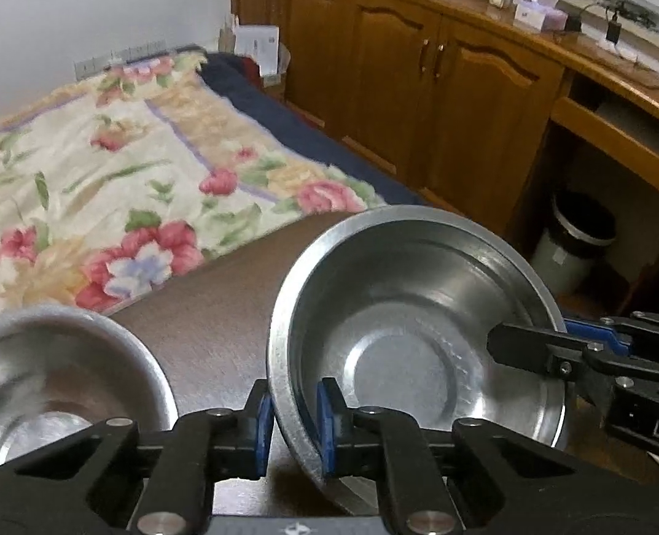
### which one closer to camera, the dark wooden table seen at [210, 319] or the bin seen at [572, 240]?
the dark wooden table

### Please determine how far apart the dark wooden table seen at [210, 319] and the floral blanket seen at [19, 203] are.
0.682 meters

### The bin seen at [572, 240] is how far from the steel bowl seen at [419, 344]?
1.245 meters

### Is the floral blanket seen at [19, 203] or the steel bowl seen at [419, 344] the nearer one?
the steel bowl

### Depth of the surface at [476, 402] from the viewer?
0.195 meters

### Looking at this photo, what's the depth of the surface at [198, 369]?
0.209 meters

